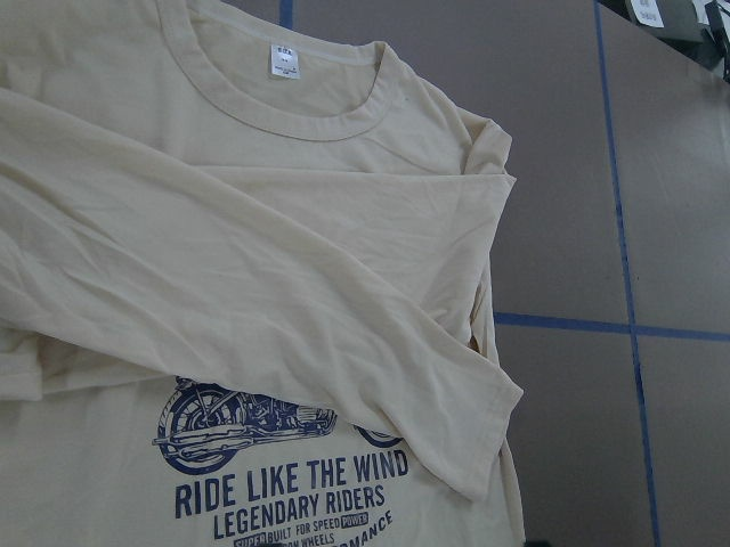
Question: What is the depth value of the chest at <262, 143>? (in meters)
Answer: 0.359 m

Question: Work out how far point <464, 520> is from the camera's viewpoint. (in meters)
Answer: 0.389 m

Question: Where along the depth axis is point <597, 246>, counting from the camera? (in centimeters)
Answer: 54.6 cm

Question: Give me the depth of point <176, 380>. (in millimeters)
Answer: 302 mm

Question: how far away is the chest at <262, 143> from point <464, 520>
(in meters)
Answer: 0.306 m

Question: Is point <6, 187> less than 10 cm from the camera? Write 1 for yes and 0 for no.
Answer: 0

